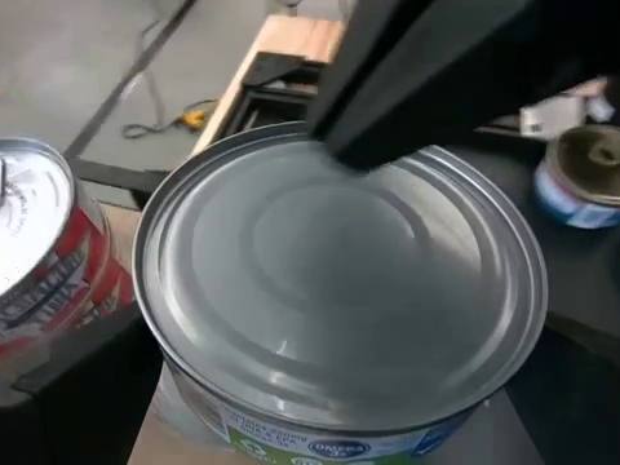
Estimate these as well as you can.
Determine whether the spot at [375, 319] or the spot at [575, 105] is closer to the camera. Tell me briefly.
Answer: That's the spot at [375, 319].
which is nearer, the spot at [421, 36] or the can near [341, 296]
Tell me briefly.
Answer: The spot at [421, 36] sits closer.
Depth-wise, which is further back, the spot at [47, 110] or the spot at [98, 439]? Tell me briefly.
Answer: The spot at [47, 110] is the farther one.
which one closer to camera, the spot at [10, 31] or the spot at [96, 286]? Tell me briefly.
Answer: The spot at [96, 286], it seems.
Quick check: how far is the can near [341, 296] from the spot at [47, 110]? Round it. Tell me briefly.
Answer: The distance is about 209 cm.
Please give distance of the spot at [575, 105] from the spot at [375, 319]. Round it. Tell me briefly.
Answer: It comes to 44 cm.
